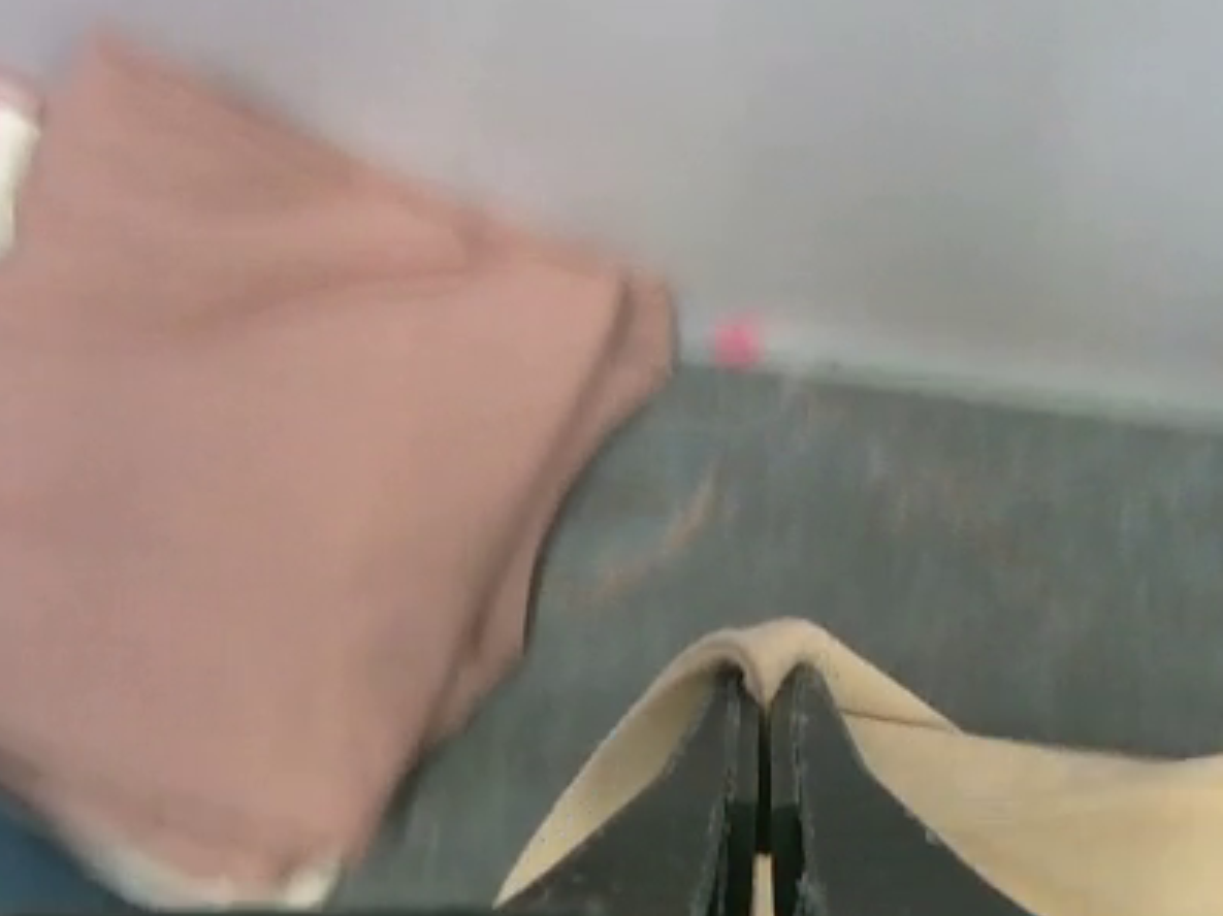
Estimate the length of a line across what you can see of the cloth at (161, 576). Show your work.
Actual span ≈ 24.4 cm
Opposite edges: (29, 803), (394, 181)
Span in the image = √((394 - 29)² + (803 - 181)²) = 721 px
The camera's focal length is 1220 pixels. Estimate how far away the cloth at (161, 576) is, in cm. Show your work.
Distance from the camera = focal length × actual span / span in the image = 1220 × 24.4 / 721 = 41.3 cm
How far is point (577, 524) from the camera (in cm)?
49.2
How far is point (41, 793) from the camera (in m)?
0.382
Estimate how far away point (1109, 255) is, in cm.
46.0
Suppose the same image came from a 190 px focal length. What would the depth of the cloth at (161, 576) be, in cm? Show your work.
Distance from the camera = focal length × actual span / span in the image = 190 × 24.4 / 721 = 6.4 cm
